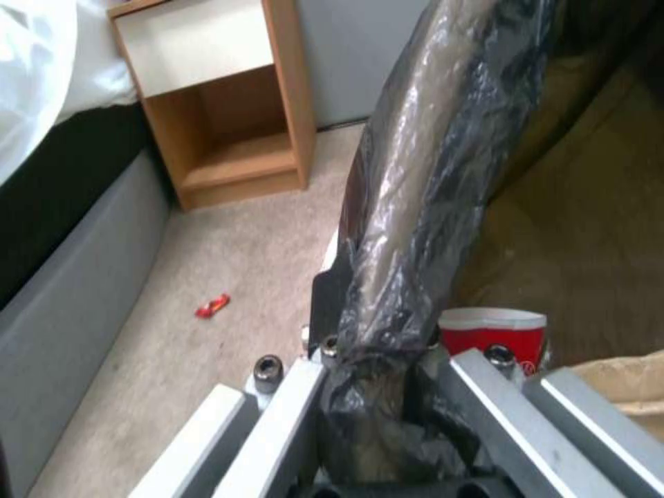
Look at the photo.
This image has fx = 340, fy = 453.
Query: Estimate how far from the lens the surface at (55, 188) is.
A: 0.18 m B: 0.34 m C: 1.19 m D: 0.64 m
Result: D
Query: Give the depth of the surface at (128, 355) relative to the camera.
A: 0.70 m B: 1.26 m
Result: A
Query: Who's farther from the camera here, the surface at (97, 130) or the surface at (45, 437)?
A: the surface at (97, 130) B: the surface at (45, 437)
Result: A
